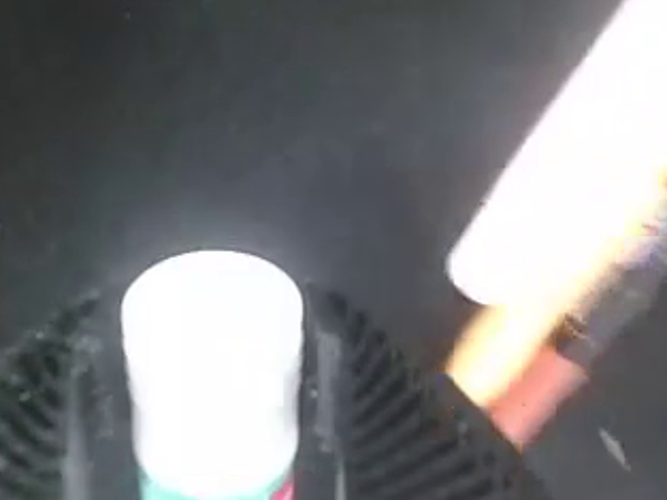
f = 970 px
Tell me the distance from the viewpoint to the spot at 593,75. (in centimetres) 17.5 cm
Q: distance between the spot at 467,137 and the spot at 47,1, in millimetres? 78 mm
